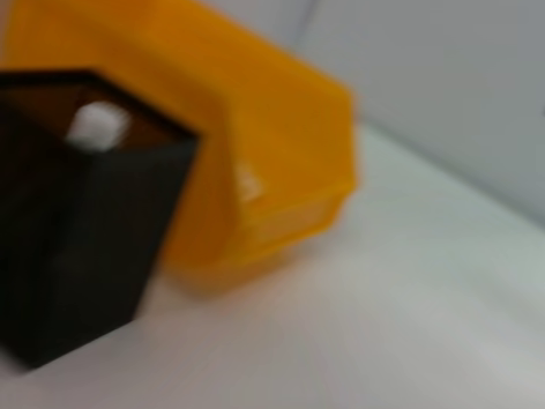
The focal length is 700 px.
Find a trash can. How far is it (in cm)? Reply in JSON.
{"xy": [86, 214], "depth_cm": 28.1}
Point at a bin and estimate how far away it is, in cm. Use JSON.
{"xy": [273, 179], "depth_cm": 50.9}
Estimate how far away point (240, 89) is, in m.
0.517
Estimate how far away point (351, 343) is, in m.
0.429
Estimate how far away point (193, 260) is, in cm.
39.9
